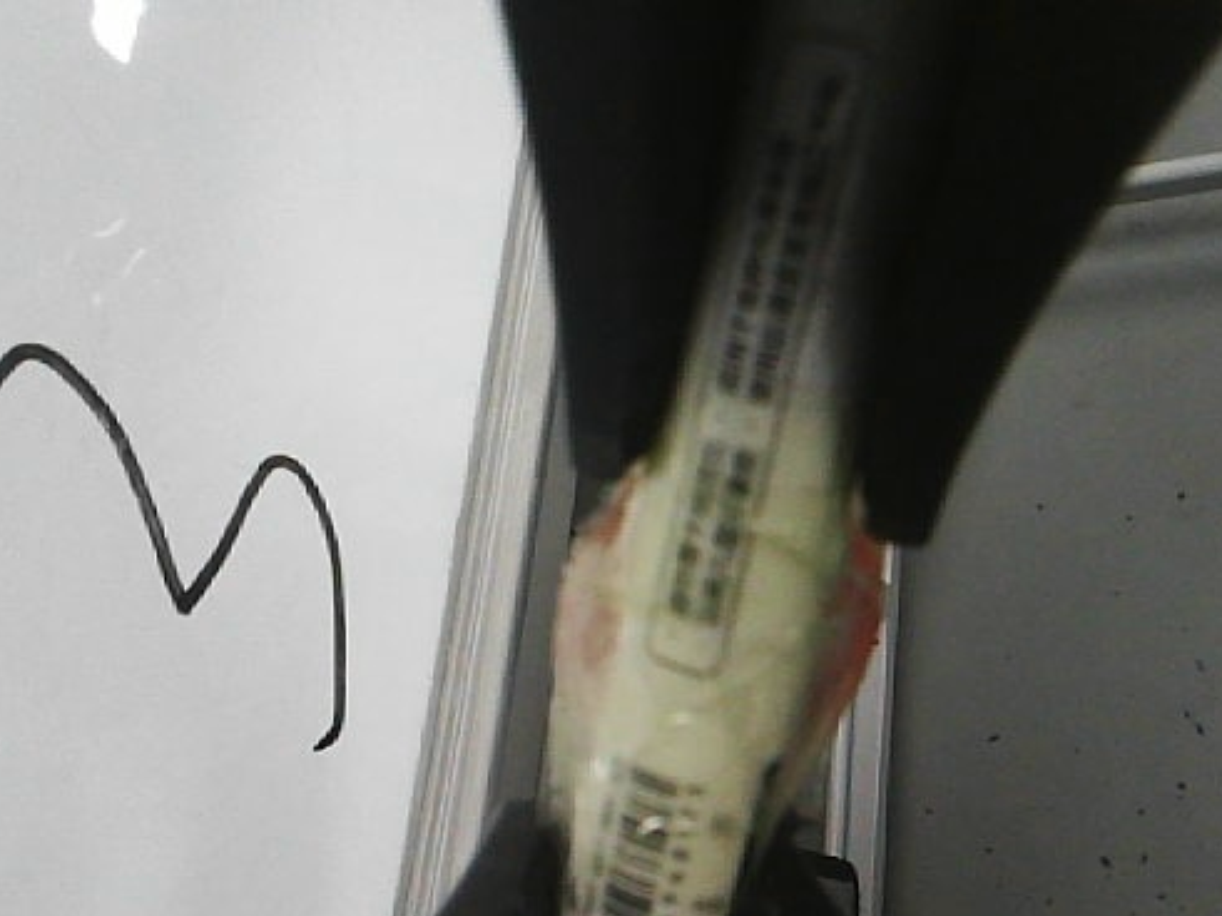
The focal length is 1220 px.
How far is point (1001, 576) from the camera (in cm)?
110.1
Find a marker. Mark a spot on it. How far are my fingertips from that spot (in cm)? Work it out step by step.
Where the fingertips would meet: pixel (634, 896), depth ≈ 11.6 cm
Marker: pixel (722, 583), depth ≈ 8.6 cm
Forward = object depth - fingertip depth = 8.6 - 11.6 = -3.0 cm
Right of the fingertips ≈ 0.6 cm
Down from the fingertips ≈ -3.0 cm
Straight-line distance = √(forward² + right² + down²) = √((-3.0)² + 0.6² + (-3.0)²) = 4.3 cm
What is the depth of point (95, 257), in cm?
27.5
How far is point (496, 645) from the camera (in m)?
0.304
